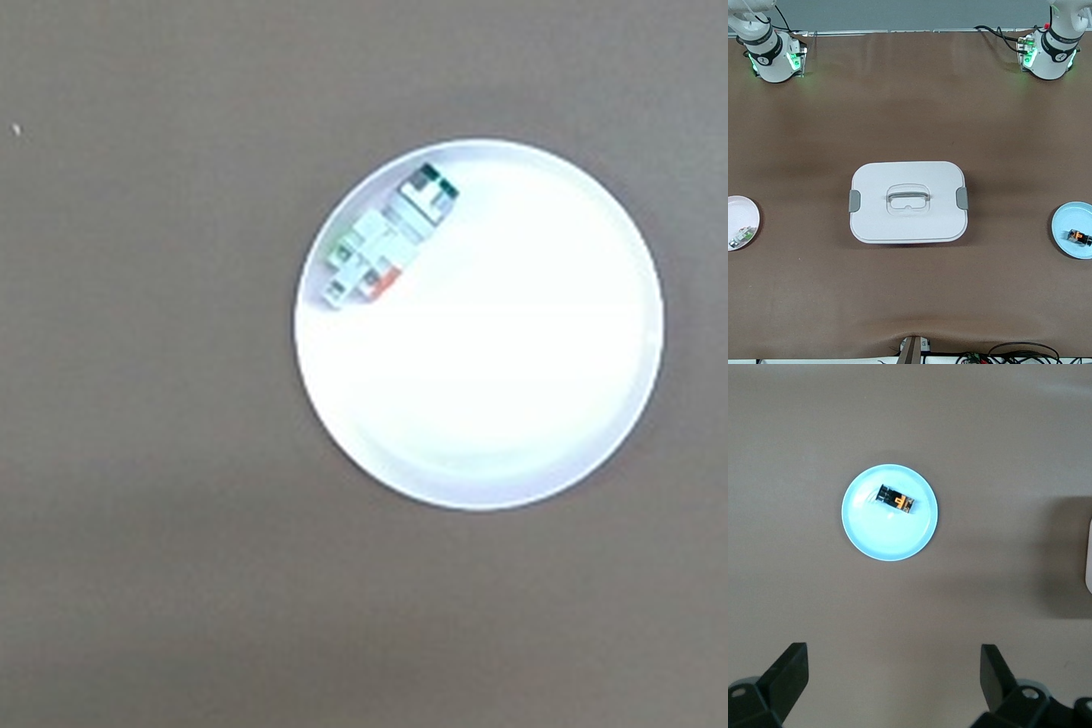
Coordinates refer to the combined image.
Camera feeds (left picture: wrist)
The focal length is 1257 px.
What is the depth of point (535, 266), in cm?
63.5
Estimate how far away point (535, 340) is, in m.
0.64
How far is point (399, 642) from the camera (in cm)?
66.7
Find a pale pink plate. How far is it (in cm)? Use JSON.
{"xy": [518, 376], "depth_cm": 64.2}
